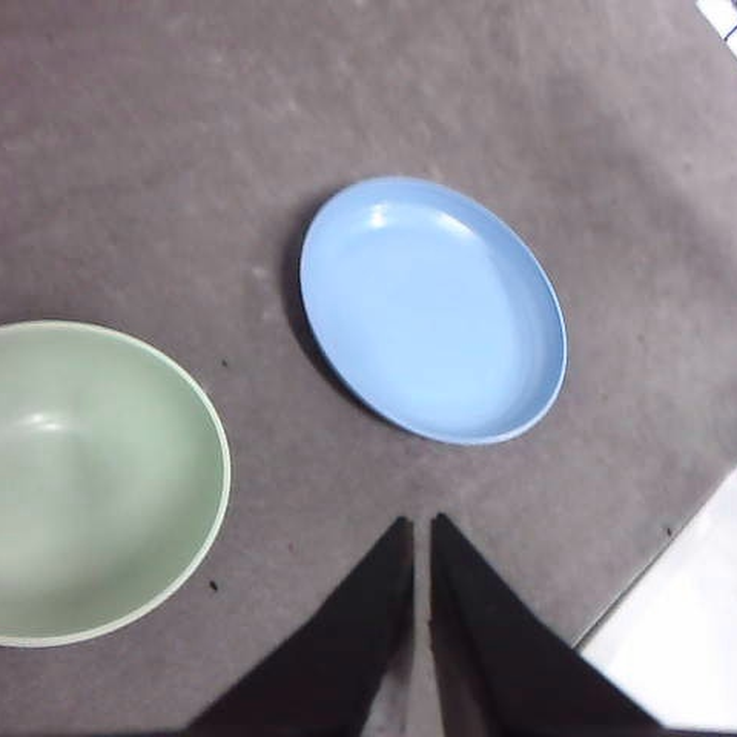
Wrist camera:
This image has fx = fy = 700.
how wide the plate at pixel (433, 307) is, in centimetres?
20.0

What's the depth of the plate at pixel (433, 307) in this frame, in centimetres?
48.6

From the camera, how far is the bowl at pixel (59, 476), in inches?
13.3

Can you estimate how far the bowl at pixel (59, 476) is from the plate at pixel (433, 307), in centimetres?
25.4

